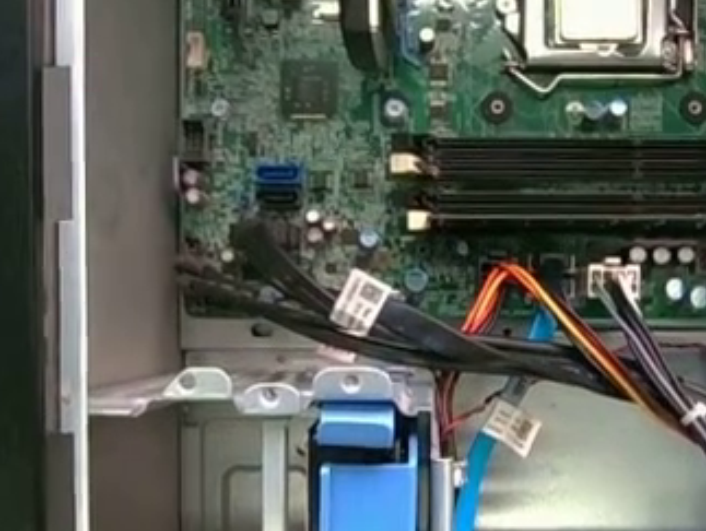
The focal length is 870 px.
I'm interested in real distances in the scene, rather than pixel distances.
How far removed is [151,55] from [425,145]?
0.327ft

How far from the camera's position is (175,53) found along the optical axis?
341 mm

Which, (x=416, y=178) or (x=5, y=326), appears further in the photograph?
(x=416, y=178)

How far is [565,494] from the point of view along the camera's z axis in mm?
338

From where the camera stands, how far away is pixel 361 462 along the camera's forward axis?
0.19 m

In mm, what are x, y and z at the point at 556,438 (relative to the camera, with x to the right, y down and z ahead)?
(82, 70, 340)

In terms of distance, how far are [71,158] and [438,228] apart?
163 millimetres

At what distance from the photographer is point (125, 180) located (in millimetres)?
276

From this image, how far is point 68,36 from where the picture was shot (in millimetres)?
188

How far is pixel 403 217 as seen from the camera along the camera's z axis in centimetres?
33.1

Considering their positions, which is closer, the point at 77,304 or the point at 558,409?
the point at 77,304

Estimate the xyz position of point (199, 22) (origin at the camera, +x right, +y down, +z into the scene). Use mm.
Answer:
(-58, -92, 343)

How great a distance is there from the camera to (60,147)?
186 millimetres

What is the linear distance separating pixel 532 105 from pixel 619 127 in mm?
34

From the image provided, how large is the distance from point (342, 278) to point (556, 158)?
0.302 feet

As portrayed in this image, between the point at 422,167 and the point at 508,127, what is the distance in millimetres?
39

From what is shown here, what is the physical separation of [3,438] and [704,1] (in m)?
0.29

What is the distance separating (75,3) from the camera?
18.9 cm

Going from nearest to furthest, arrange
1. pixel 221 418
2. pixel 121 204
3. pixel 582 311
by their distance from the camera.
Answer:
pixel 121 204 → pixel 582 311 → pixel 221 418

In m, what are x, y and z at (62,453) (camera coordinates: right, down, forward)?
(-0.061, 0.039, 0.182)

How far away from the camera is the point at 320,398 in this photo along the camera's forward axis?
0.624 feet

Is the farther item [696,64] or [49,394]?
[696,64]

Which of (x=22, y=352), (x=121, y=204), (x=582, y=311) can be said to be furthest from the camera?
(x=582, y=311)
